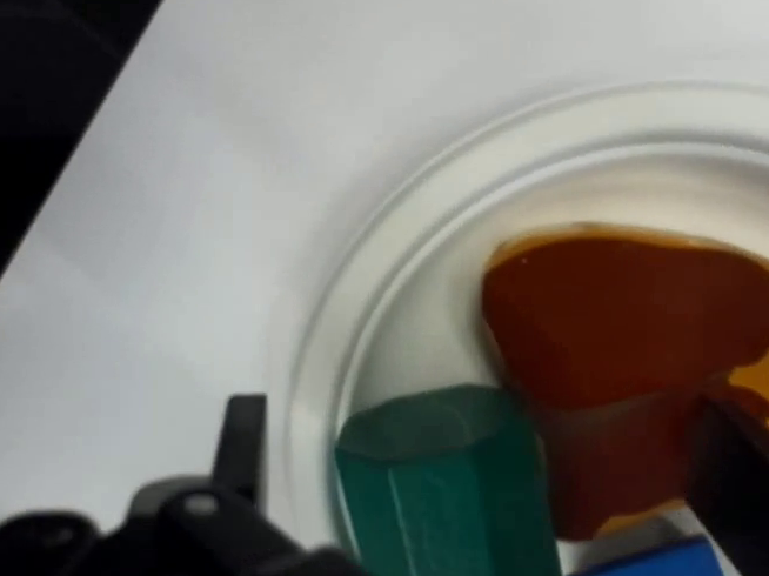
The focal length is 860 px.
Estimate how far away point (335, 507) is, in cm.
20.5
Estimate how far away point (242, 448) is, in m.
0.14
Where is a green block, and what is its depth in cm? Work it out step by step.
Position in the image: (435, 451)
Opposite edges: (352, 530), (545, 493)
Size in the image = √((545 - 352)² + (530 - 493)²) = 197 px
True size ≈ 3.9 cm
Distance from the camera = focal length × true size / size in the image = 860 × 3.9 / 197 = 17.0 cm
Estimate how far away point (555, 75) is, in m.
0.18
